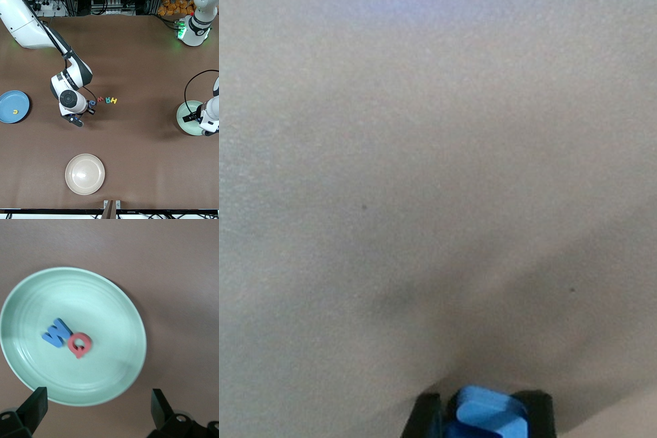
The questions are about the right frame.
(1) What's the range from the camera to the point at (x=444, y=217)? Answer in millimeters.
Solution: approx. 139 mm
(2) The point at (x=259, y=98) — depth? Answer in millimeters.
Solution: approx. 133 mm
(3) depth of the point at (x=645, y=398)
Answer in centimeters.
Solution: approx. 15.3 cm
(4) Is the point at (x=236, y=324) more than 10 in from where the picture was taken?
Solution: no
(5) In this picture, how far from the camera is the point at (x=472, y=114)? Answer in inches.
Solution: approx. 5.1 in
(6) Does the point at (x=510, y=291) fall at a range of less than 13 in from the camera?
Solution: yes
